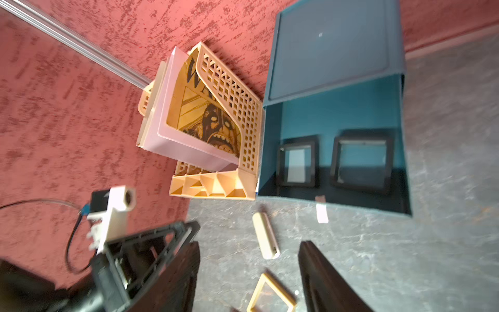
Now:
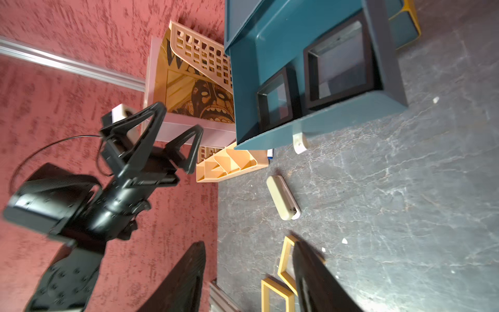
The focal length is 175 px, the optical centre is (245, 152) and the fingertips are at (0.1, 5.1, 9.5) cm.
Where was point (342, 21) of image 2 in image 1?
[369, 130]
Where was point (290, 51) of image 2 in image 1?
[317, 127]
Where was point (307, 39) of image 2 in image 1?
[336, 126]
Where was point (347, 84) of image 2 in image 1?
[366, 181]
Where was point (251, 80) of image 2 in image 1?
[276, 135]
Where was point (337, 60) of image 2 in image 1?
[358, 156]
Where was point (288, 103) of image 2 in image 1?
[310, 171]
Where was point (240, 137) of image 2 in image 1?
[262, 188]
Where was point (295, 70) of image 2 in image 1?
[319, 144]
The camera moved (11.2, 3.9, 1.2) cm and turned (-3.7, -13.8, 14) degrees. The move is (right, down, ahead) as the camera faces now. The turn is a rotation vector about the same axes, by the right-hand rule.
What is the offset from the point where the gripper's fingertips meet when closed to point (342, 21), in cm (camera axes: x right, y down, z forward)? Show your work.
Match in image 1: (369, 130)
Lens distortion: small
Without the rotation = (369, 130) rotated by (3.7, 13.8, -14) degrees = (436, 68)
Parallax in x = 436 - 342 = 94 px
Pixels from centre = 436 - 245 = 191 px
Depth = (focal length × move right - pixels from centre × move ahead) / parallax = (175 × 11.2 - 191 × 1.2) / 94 = (1960 - 229.2) / 94 = 1730.8 / 94 = 18.4 cm
Right of the camera ≈ 10.2 cm
Down from the camera ≈ -12.9 cm
From the fingertips = (right, down, depth) - fingertips = (10.2, -12.9, 18.4) - (0.1, 5.1, 9.5) = (10.1, -18.0, 8.9) cm
Between the fingers? no
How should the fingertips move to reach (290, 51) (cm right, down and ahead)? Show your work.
Match in image 1: (317, 127)
Lens distortion: small
Without the rotation = (317, 127) rotated by (3.7, 13.8, -14) degrees = (363, 86)
Parallax in x = 363 - 290 = 73 px
Pixels from centre = 363 - 245 = 118 px
Depth = (focal length × move right - pixels from centre × move ahead) / parallax = (175 × 11.2 - 118 × 1.2) / 73 = (1960 - 141.6) / 73 = 1818.4 / 73 = 24.9 cm
Right of the camera ≈ 6.4 cm
Down from the camera ≈ -13.5 cm
From the fingertips = (right, down, depth) - fingertips = (6.4, -13.5, 24.9) - (0.1, 5.1, 9.5) = (6.3, -18.6, 15.4) cm
Between the fingers? no
